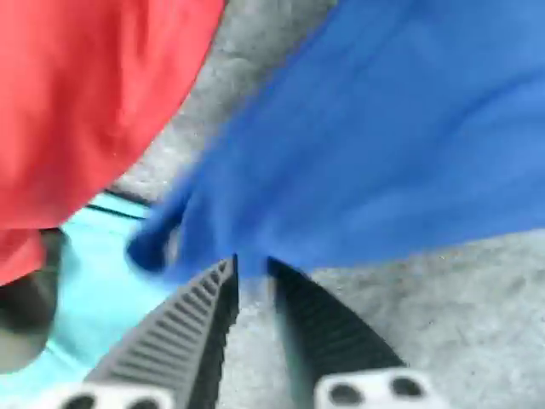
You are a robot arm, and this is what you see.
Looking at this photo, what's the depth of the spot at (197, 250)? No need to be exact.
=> approximately 17 cm
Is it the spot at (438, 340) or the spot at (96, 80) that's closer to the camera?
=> the spot at (96, 80)
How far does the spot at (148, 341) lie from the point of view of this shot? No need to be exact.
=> approximately 9 cm
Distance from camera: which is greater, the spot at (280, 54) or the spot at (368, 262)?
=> the spot at (368, 262)
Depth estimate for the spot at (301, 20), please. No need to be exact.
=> approximately 14 cm
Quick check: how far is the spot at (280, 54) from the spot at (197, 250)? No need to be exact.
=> approximately 9 cm
